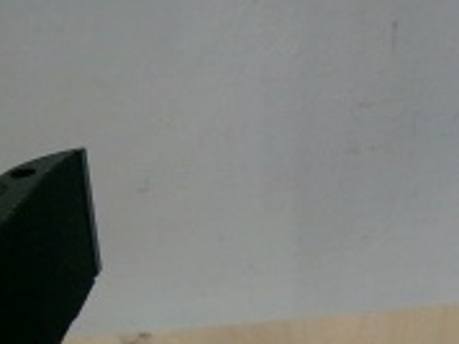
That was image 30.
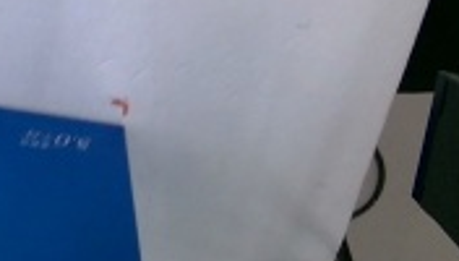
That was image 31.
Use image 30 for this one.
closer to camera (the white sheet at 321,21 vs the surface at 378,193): white sheet at 321,21
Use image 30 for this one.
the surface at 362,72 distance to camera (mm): 284
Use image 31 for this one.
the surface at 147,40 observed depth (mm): 292
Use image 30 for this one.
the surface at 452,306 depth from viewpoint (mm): 378
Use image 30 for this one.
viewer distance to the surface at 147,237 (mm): 333
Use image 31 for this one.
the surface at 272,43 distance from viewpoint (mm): 309
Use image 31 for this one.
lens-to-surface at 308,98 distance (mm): 328
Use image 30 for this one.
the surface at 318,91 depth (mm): 289
